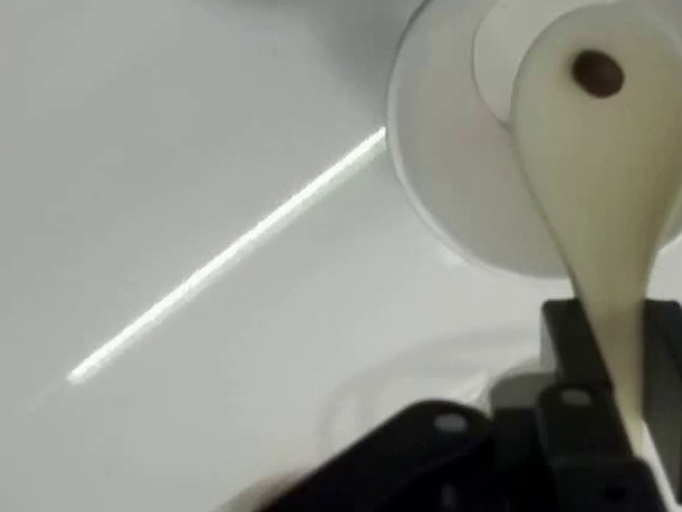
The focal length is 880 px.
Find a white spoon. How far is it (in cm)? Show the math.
Position in the image: (606, 138)
Endpoints: (593, 5), (628, 415)
Span in pixels = √((628 − 593)² + (415 − 5)²) = 411 px
True span ≈ 7.9 cm
Depth = focal length × true span / span in pixels = 880 × 7.9 / 411 = 16.9 cm
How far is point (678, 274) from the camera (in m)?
0.355
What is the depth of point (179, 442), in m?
0.407
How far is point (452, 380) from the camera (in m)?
0.383
